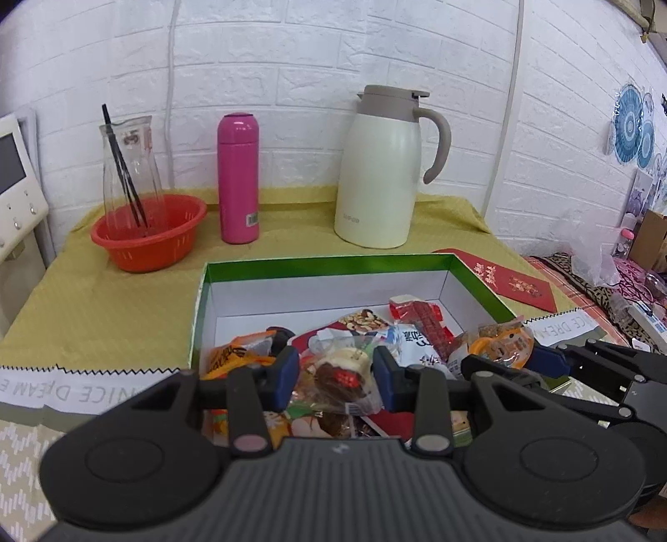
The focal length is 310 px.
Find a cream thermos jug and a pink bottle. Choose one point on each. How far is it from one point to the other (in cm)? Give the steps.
Cream thermos jug: at (380, 162), depth ~ 43.8 cm
Pink bottle: at (237, 129), depth ~ 38.0 cm
Gap across the image ~ 20.7 cm
Depth gap = 43.8 - 38.0 = 5.8 cm
Total distance = sqrt(gap across the image**2 + depth gap**2) = sqrt(20.7**2 + 5.8**2) = 21.5 cm
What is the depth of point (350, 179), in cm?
47.0
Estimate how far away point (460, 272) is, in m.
0.346
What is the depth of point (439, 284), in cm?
37.5
